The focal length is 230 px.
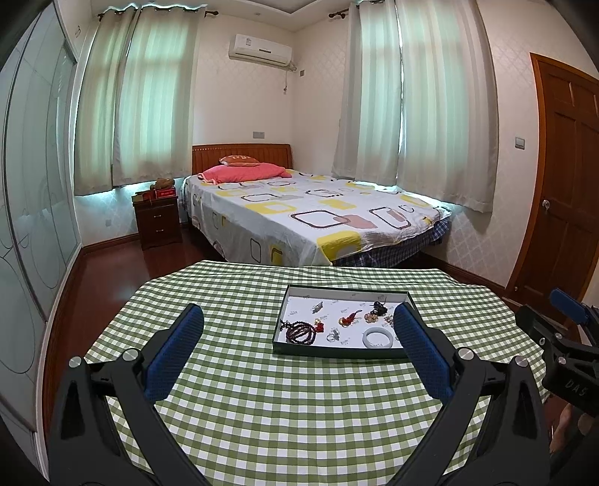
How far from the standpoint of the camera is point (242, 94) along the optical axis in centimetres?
239.0

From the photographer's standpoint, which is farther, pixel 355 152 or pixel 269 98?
pixel 269 98

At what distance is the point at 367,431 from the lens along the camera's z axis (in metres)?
0.259

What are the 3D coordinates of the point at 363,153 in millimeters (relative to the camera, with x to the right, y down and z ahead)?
(614, -853, 2054)

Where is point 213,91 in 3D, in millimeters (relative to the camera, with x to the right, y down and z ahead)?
(-1010, -1759, 2148)

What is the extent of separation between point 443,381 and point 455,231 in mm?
1994

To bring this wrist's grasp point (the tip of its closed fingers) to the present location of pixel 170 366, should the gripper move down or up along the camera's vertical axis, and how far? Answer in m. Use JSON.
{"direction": "down", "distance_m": 0.017}

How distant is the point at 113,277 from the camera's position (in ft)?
4.608

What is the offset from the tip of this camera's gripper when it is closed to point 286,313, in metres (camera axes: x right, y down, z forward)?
(-0.033, 0.140, 0.409)

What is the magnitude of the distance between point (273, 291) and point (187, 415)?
41.1 cm

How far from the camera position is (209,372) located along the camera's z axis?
36.1 centimetres

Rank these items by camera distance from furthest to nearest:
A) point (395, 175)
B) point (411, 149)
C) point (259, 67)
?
point (259, 67) → point (395, 175) → point (411, 149)

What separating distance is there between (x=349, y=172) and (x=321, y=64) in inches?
59.88

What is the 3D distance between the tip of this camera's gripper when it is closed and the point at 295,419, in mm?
293

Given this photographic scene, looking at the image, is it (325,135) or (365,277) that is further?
(325,135)

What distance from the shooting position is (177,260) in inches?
70.53

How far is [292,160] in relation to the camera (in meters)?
3.108

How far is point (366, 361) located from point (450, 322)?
28.1 cm

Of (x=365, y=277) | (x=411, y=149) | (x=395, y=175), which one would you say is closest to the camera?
(x=365, y=277)

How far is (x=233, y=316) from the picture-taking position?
52.1 centimetres

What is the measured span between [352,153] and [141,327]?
7.423 feet

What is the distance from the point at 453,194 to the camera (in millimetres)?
1519

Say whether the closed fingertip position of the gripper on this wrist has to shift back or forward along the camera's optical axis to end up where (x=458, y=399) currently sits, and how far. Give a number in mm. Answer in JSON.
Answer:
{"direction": "back", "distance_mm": 85}

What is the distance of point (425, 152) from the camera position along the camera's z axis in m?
1.600

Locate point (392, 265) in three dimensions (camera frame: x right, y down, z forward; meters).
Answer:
(0.511, 0.132, 1.196)

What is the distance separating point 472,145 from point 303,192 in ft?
4.523
